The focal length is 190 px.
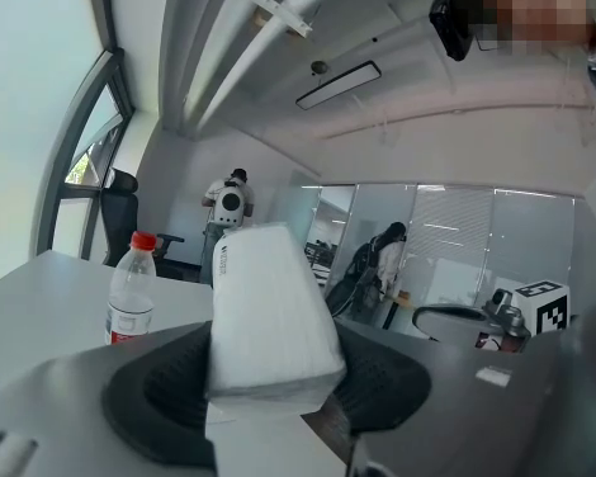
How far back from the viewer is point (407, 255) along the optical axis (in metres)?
2.627

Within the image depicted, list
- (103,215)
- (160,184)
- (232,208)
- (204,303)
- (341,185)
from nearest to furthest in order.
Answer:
(204,303), (103,215), (232,208), (160,184), (341,185)

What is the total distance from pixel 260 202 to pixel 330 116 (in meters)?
2.105

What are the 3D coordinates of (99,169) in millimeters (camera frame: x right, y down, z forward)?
(-1811, -637, 1145)

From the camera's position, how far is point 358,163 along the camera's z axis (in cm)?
352.6

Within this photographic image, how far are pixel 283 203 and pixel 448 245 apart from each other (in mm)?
2829

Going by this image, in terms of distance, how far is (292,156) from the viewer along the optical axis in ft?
12.126

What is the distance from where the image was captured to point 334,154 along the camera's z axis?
402.4cm

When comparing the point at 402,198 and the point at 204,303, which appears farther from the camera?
the point at 402,198

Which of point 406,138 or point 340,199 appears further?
point 340,199

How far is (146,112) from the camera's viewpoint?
1.276 metres

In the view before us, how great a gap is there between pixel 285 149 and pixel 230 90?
7.998 feet

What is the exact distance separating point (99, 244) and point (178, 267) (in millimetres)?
1468

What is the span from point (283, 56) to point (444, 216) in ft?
9.976

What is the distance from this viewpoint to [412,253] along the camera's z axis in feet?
8.477

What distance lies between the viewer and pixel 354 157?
3604mm

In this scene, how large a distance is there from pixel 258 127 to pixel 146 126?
2151mm

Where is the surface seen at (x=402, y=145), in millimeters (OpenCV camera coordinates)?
(1796, -1537, 2877)

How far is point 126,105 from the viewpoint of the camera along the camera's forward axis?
100.7 centimetres

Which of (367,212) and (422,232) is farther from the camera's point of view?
(367,212)

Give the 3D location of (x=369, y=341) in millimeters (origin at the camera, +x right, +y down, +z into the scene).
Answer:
(30, 42, 73)

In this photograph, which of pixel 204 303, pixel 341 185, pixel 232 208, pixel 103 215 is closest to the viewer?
pixel 204 303

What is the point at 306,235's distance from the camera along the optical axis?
4263 millimetres
